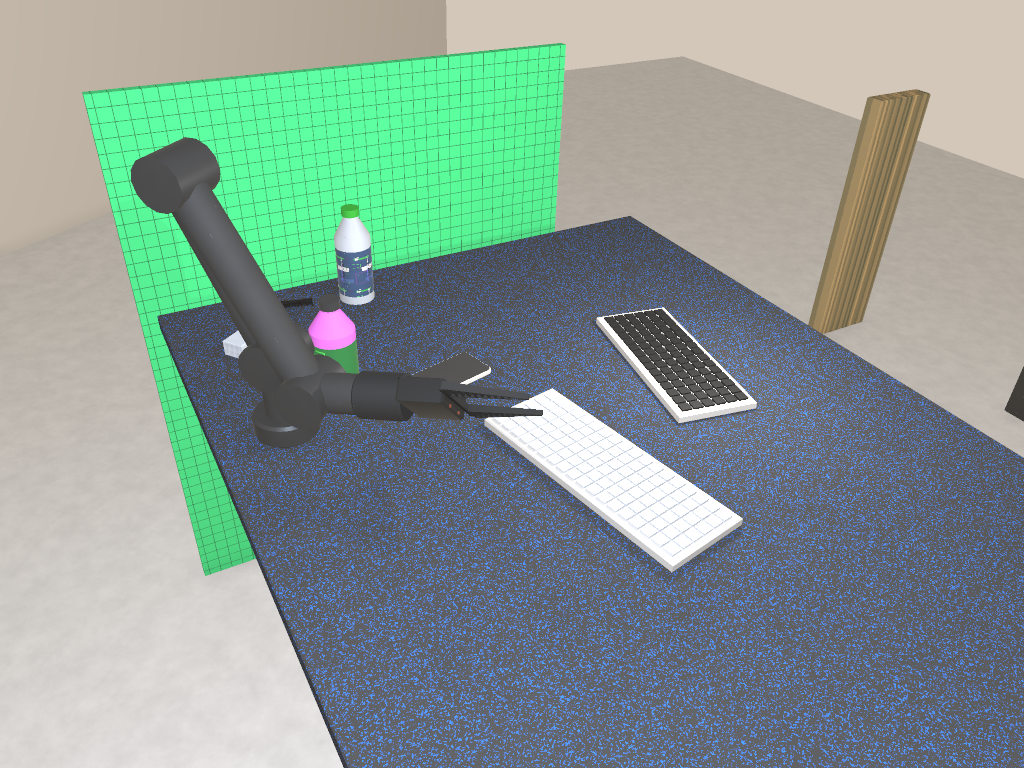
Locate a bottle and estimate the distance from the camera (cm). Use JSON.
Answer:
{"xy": [353, 258], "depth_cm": 144.6}

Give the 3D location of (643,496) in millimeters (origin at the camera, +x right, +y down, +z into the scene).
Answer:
(167, 143, 1074)

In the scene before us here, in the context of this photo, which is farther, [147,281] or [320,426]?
[147,281]

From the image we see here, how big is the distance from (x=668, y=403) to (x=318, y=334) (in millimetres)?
518

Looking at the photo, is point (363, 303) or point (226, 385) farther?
point (363, 303)

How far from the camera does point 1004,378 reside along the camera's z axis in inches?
121.59

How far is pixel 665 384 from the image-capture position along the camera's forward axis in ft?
4.22

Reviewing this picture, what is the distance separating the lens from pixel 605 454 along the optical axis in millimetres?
1142

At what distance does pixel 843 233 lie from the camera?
3.07 meters

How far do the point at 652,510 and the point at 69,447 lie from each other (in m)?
2.20

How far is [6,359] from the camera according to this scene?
3008 millimetres

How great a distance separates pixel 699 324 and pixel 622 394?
270 mm

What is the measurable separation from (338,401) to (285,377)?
7.5cm

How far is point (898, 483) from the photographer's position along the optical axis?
1135 millimetres

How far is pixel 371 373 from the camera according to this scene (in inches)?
42.15

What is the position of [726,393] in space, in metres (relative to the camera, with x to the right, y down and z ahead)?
(0.322, 0.014, 1.270)

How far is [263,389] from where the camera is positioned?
1114mm

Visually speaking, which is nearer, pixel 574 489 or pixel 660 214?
pixel 574 489
